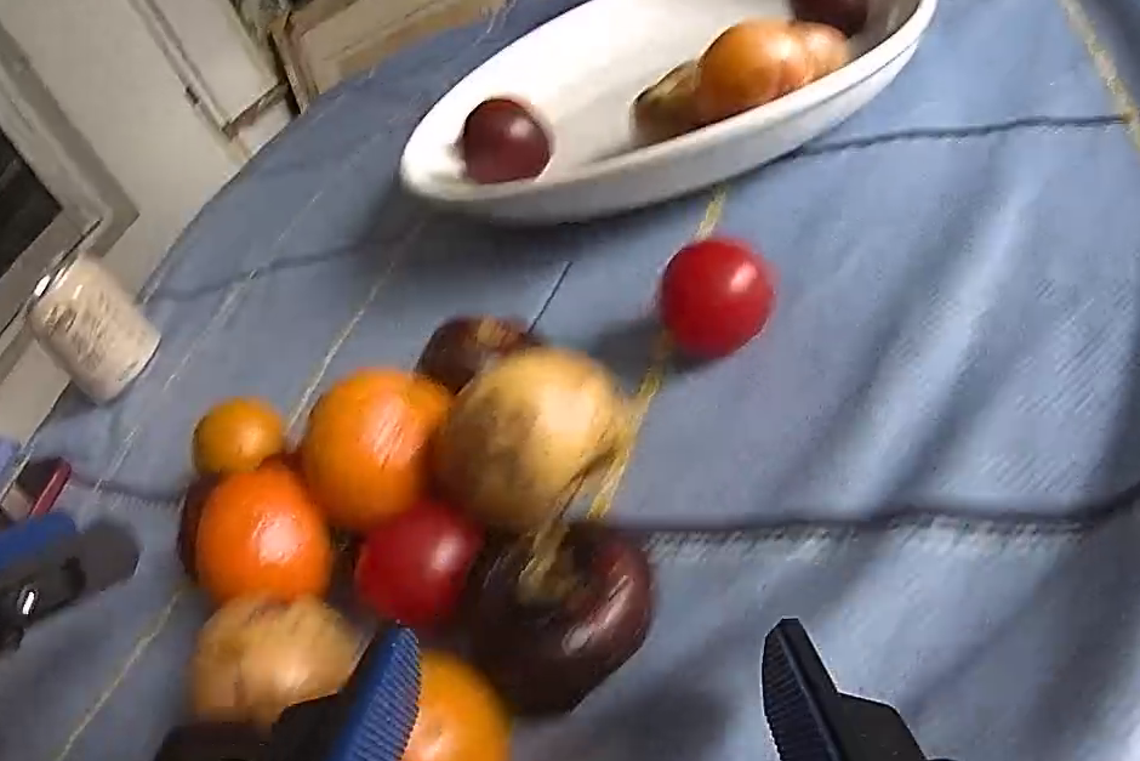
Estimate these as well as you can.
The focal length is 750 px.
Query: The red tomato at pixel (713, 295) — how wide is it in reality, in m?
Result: 0.032 m.
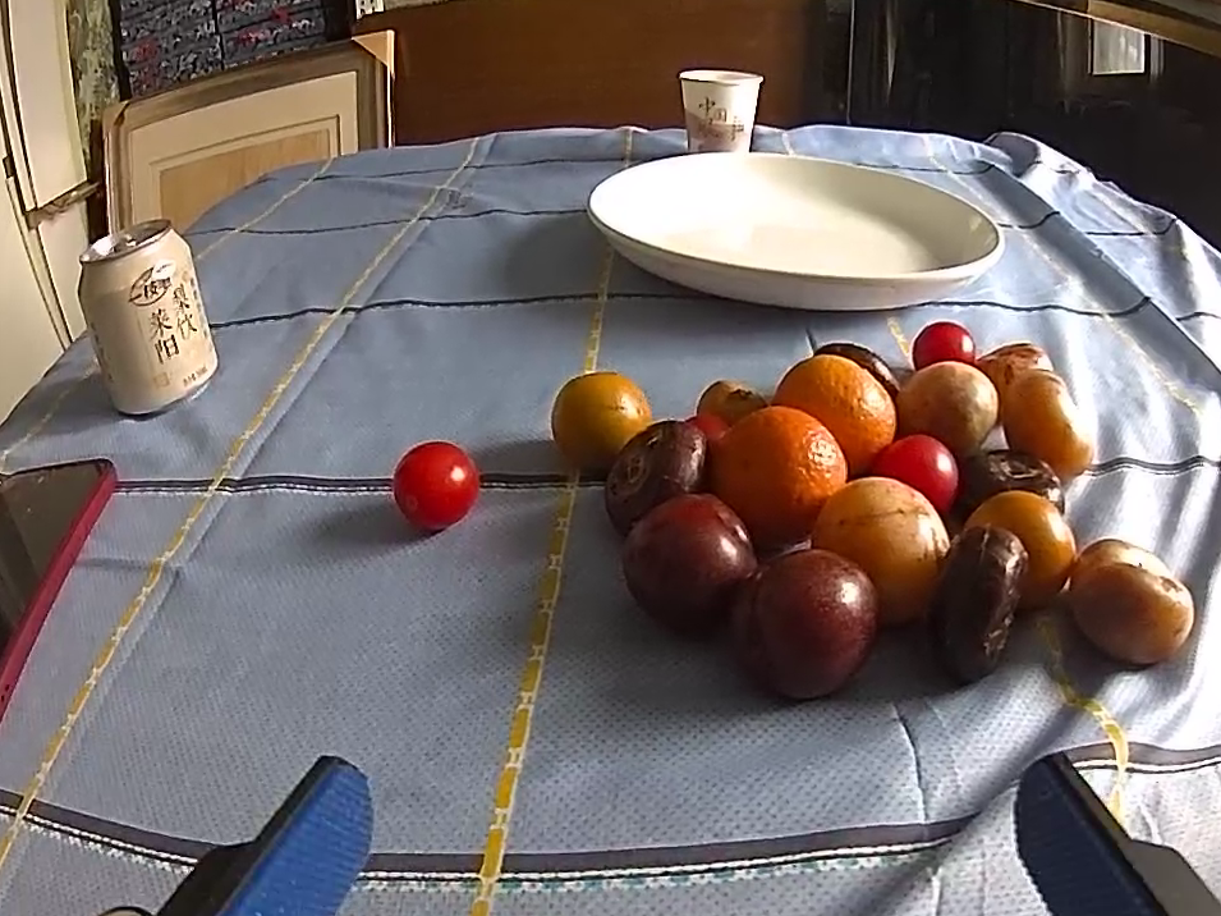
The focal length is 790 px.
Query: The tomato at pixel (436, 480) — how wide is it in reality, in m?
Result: 0.030 m.
